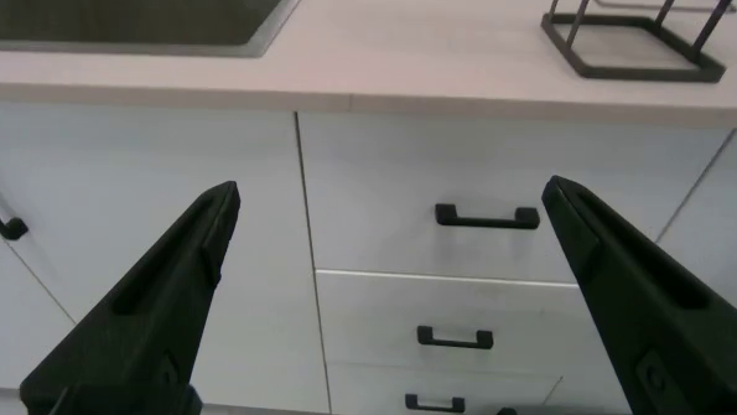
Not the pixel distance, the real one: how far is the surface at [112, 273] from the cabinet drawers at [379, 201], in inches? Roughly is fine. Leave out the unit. 14
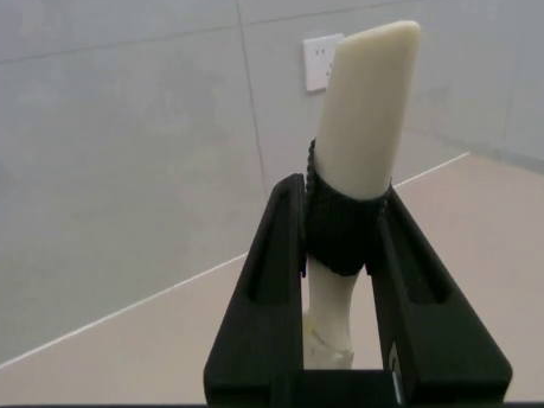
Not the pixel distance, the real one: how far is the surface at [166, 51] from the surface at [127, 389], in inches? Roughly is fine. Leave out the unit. 15
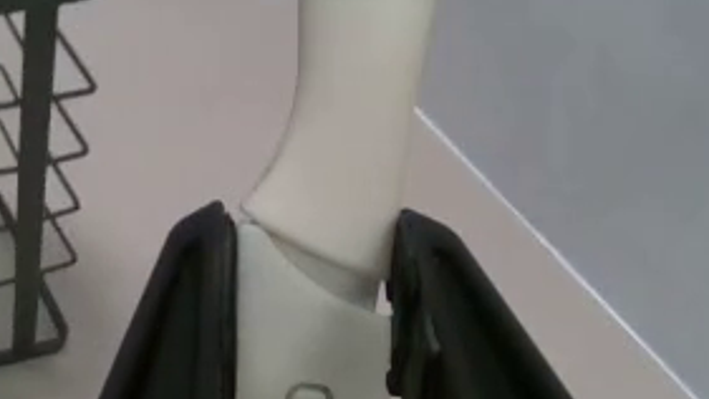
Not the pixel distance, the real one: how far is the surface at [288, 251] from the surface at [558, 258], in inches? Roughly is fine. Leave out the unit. 20
